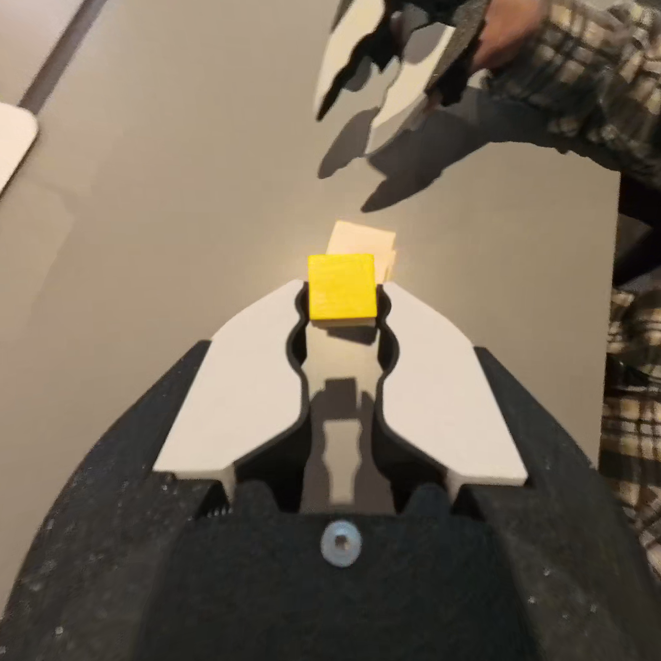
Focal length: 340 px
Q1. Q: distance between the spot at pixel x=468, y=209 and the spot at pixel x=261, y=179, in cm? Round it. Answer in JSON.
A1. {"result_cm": 20}

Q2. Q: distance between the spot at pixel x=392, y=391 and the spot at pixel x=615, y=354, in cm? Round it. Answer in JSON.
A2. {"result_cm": 37}

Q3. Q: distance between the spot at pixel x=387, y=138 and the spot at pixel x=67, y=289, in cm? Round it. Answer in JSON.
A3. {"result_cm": 30}

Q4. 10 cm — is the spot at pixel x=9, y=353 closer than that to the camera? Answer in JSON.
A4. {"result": false}

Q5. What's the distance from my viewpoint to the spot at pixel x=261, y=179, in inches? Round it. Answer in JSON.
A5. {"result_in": 13}

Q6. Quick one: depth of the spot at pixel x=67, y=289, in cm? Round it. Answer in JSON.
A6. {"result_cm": 31}

